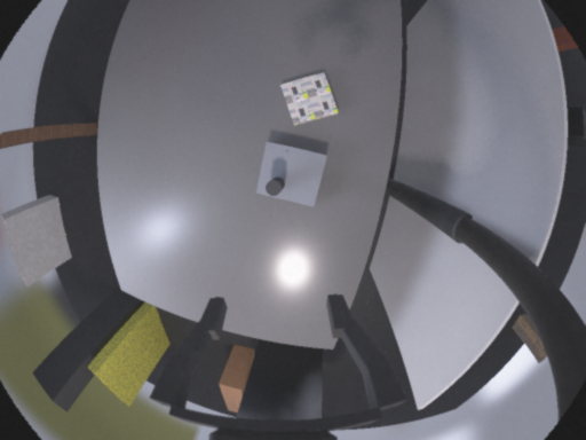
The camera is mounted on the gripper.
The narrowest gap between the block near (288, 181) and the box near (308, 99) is 5 centimetres.
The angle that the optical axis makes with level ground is 70 deg.
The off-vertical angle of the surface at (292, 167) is 90 deg.
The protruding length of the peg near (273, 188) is 5 centimetres.
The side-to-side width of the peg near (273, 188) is 3 centimetres.
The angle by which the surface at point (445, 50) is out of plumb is 0 deg.
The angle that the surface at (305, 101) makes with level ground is 0 deg.
